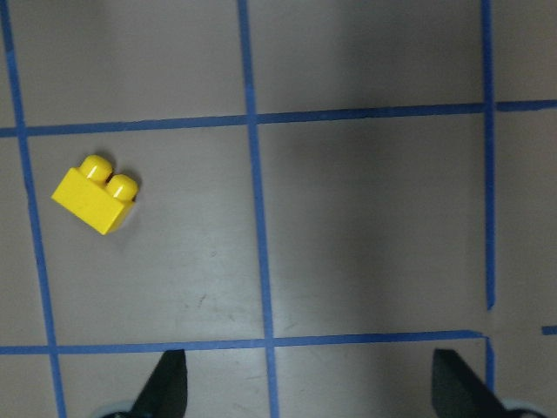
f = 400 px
<question>From the camera, how far is the spot at (529,64) in centimetres? Tell me briefly.</question>
<answer>Close to 40.4 centimeters.</answer>
<question>Is the spot at (26,24) less than 24 centimeters from the camera? Write 1 for yes and 0 for no.</question>
<answer>0</answer>
<question>How far off is the spot at (349,80) from whoever took this picture in centimetres? Tell me briefly.</question>
<answer>40.8 centimeters, roughly.</answer>
<question>What's the camera depth reading for the spot at (479,342) in centimetres? Tell me briefly.</question>
<answer>It's roughly 44.1 centimeters from the lens.</answer>
<question>Kindly provide the distance between the spot at (479,342) and the spot at (444,281). Use centimetres. Tell me briefly.</question>
<answer>Just about 8.0 centimeters.</answer>
<question>Please report the distance between the lens and the spot at (533,123). Use centimetres. Tell me briefly.</question>
<answer>Roughly 41.1 centimeters.</answer>
<question>Estimate how far from the lens the spot at (325,374) is. Use centimetres. Tell me briefly.</question>
<answer>Roughly 44.8 centimeters from the viewpoint.</answer>
